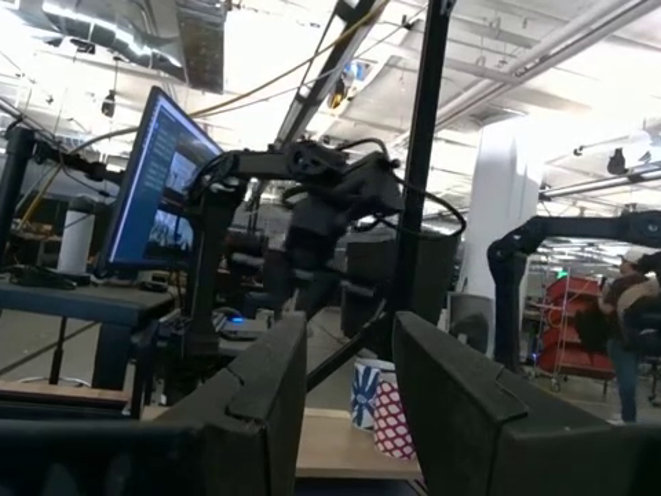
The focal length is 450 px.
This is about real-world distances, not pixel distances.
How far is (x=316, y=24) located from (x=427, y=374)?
332.2 cm

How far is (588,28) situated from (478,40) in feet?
2.111

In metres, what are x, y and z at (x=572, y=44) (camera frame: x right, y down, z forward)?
(1.415, -1.192, 2.670)

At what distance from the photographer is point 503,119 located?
3.794 m

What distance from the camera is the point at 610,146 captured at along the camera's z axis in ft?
13.351

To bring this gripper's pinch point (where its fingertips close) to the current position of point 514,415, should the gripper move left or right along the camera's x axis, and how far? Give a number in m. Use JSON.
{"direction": "right", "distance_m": 0.019}

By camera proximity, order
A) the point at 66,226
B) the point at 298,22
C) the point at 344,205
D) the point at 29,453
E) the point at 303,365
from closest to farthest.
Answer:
the point at 29,453, the point at 303,365, the point at 344,205, the point at 66,226, the point at 298,22

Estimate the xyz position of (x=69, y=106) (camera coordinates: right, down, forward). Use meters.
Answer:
(-2.700, -1.460, 4.477)

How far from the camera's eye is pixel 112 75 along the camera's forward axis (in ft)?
13.595

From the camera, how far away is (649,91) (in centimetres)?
332.1

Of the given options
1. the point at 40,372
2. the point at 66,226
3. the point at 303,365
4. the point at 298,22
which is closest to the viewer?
the point at 303,365

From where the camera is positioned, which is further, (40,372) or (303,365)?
(40,372)

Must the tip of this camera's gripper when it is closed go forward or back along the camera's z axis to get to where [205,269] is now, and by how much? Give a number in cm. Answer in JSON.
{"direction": "forward", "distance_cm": 61.9}

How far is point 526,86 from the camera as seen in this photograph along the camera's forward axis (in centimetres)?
343.5

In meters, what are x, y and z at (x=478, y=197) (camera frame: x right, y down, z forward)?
(1.230, -0.418, 3.778)

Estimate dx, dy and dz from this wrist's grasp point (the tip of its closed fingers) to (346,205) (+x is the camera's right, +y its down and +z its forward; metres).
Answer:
(0.013, -0.069, 0.413)

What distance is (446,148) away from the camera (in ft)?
14.917

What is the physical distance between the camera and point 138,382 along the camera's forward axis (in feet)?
2.241

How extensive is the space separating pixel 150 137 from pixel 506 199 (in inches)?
124.07

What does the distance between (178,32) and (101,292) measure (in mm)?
2790

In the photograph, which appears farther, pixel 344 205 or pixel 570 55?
pixel 570 55

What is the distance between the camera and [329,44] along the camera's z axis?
2239 millimetres

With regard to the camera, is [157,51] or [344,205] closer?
[344,205]

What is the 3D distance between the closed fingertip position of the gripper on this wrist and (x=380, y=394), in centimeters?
57.0

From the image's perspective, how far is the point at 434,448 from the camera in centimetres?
8.0

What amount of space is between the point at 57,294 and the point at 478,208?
11.088 ft

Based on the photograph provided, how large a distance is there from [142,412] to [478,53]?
3152 mm
